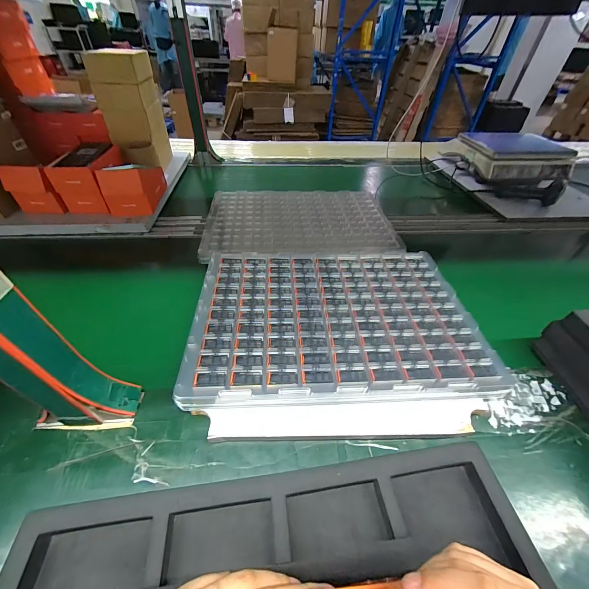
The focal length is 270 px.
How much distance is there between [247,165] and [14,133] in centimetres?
65.5

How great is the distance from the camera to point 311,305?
1.493 ft

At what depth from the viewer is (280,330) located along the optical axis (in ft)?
1.349

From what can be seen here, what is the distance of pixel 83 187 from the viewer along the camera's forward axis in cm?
62.5

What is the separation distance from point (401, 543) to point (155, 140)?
106.4 cm

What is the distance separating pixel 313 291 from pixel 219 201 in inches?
16.20

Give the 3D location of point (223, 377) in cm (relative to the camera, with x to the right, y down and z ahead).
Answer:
(-9.4, 11.0, 35.1)

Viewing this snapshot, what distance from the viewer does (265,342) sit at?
39.5 cm

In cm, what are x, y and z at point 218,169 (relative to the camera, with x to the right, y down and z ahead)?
(-29.9, -49.6, 105.9)

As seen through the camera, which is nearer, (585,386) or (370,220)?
(585,386)

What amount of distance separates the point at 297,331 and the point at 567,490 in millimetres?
382

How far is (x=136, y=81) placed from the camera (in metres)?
0.715

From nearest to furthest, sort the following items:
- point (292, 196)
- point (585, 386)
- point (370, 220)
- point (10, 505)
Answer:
point (10, 505) → point (585, 386) → point (370, 220) → point (292, 196)

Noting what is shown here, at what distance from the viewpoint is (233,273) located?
1.648 feet

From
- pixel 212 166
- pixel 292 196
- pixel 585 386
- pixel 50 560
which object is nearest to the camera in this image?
pixel 50 560

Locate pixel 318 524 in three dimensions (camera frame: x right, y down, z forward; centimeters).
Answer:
(2.5, 24.3, 28.3)

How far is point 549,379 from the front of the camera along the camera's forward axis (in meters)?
0.418

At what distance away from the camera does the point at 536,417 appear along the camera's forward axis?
1.246 feet

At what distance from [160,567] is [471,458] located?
1.113ft

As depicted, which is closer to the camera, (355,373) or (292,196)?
(355,373)

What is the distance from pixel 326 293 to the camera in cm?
47.2

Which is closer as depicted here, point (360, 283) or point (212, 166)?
point (360, 283)
